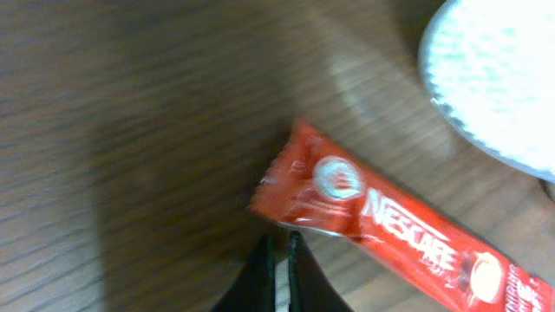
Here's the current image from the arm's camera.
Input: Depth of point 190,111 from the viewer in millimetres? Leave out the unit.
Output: 92
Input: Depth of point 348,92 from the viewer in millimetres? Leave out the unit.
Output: 106
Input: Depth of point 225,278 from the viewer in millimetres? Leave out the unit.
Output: 96
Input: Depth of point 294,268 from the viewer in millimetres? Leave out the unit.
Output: 74
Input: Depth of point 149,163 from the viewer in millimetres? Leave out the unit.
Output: 89
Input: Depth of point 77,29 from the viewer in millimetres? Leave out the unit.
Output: 83
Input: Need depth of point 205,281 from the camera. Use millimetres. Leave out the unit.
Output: 94
